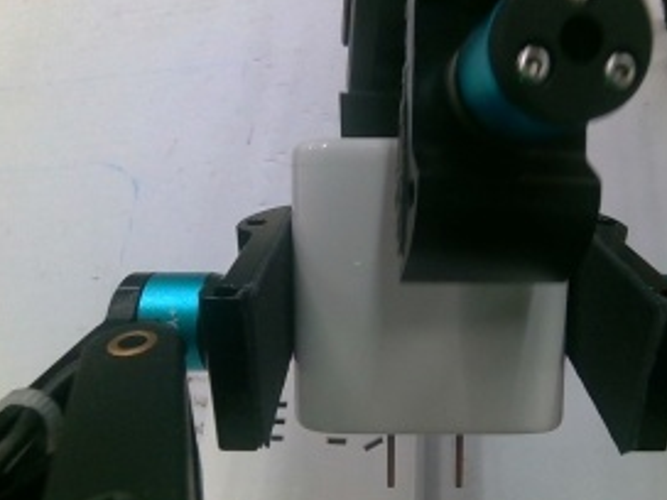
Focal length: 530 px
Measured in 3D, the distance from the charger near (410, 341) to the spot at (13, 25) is 45.7 cm.
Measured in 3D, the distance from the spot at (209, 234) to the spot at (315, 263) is 21.1 cm.
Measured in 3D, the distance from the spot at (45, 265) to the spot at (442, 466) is 24.1 cm.
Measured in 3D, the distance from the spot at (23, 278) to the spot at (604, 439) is 30.7 cm.
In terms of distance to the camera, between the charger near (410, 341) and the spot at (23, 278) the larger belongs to the spot at (23, 278).
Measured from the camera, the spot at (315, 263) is 9.3 cm away.
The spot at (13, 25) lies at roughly 42.1 cm from the camera.
